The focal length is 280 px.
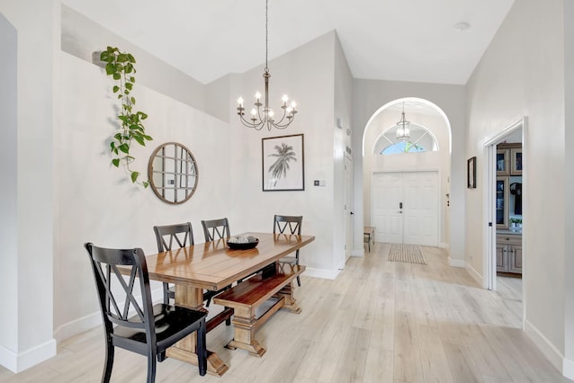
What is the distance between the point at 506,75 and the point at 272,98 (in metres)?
3.06

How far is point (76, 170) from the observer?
243cm

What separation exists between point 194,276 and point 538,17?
343cm

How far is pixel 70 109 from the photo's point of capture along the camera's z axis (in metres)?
2.39

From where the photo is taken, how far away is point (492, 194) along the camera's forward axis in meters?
3.65

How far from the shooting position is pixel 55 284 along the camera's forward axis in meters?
2.23

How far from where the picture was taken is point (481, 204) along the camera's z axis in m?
3.83

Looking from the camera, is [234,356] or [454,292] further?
[454,292]

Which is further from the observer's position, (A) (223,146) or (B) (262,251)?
(A) (223,146)

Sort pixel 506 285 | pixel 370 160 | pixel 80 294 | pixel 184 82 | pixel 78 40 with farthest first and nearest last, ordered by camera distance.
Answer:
pixel 370 160
pixel 184 82
pixel 506 285
pixel 78 40
pixel 80 294

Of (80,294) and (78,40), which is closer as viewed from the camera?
(80,294)

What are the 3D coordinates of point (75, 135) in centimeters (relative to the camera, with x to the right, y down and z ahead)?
(-185, -49, 242)

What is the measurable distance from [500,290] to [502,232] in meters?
0.97

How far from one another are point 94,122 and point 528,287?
425cm

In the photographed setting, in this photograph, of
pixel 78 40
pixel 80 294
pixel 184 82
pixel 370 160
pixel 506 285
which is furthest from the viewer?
pixel 370 160

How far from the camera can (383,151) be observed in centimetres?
725

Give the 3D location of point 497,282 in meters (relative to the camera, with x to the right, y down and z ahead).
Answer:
(2.99, 1.29, 3.93)

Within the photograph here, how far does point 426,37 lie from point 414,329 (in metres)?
3.66

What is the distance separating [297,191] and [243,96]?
6.35ft

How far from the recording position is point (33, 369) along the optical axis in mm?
1935

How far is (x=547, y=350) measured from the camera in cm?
213

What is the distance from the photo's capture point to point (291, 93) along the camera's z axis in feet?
14.4

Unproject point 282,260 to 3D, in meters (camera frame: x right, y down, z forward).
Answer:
(-0.06, 0.84, 3.39)
